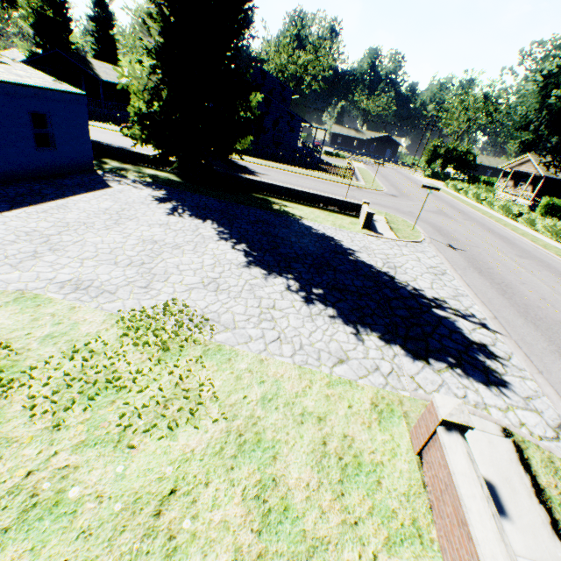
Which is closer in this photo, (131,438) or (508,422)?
(131,438)

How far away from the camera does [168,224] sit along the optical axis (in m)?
10.4

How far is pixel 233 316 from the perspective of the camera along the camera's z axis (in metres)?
6.49

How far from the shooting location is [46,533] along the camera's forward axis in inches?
113

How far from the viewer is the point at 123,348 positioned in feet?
16.7

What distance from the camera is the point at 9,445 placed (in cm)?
346

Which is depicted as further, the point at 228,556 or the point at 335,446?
the point at 335,446

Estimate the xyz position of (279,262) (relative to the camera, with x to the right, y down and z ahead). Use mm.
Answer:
(-44, -604, 9430)

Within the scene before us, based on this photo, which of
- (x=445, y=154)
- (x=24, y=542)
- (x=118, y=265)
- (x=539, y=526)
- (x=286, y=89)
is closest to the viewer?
(x=24, y=542)

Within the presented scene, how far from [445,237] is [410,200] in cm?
1146

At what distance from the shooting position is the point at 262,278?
8281 millimetres

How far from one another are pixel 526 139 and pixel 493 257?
2302 cm

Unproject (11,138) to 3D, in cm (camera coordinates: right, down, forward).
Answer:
(-1054, -556, 1101)

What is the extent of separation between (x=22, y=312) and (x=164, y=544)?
4.94m

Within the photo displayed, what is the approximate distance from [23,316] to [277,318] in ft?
16.4

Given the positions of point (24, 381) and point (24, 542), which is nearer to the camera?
point (24, 542)

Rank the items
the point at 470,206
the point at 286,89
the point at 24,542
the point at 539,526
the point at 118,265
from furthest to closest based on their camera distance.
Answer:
the point at 286,89, the point at 470,206, the point at 118,265, the point at 539,526, the point at 24,542

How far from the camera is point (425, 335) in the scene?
7234mm

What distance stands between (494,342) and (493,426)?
336cm

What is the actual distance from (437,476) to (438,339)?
13.3 ft

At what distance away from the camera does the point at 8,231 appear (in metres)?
7.84

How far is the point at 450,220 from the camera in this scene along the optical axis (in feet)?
70.8

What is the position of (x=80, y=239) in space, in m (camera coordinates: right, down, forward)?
(-5.87, -1.19, 8.22)
